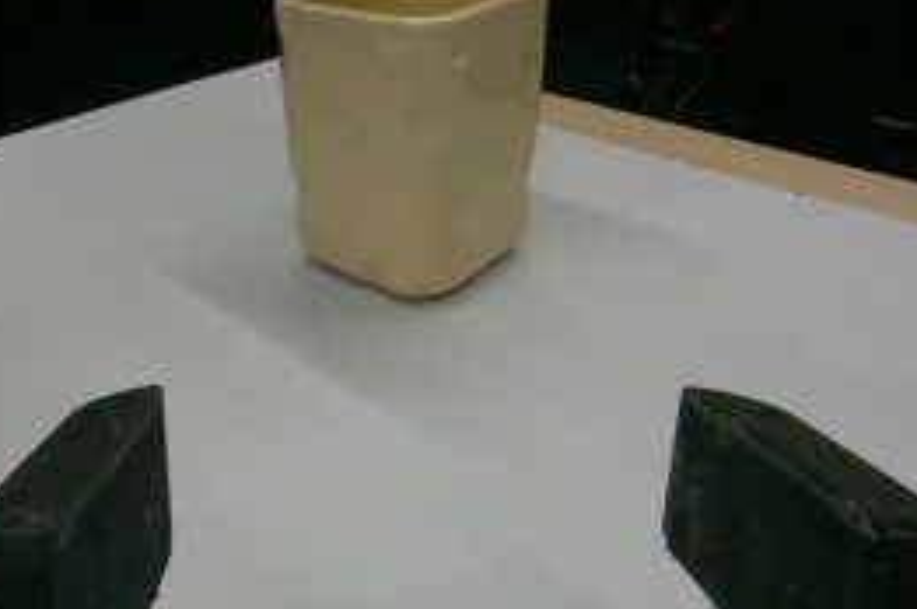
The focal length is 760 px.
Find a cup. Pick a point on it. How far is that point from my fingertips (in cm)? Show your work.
Where the fingertips would meet: pixel (412, 432), depth ≈ 11.2 cm
Cup: pixel (411, 43), depth ≈ 24.0 cm
Ahead = object depth − fingertip depth = 24.0 − 11.2 = 12.8 cm
Right of the fingertips ≈ 1.0 cm
Down from the fingertips ≈ -11.5 cm
Distance = √(ahead² + right² + down²) = √(12.8² + 1.0² + (-11.5)²) = 17.2 cm
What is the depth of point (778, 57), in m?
1.65
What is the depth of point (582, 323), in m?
0.29
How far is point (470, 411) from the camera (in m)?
0.26
